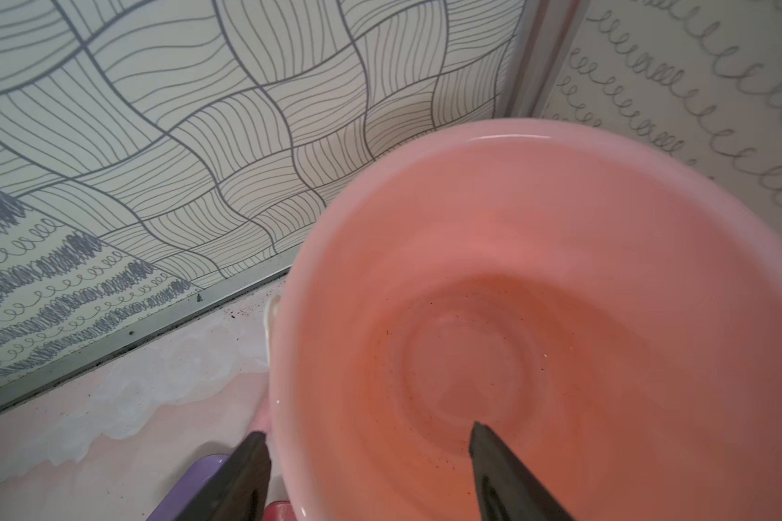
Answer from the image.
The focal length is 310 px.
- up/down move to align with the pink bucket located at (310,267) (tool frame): 2.1 cm up
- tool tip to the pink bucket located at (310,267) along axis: 7.4 cm
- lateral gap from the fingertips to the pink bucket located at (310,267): 2.9 cm to the left
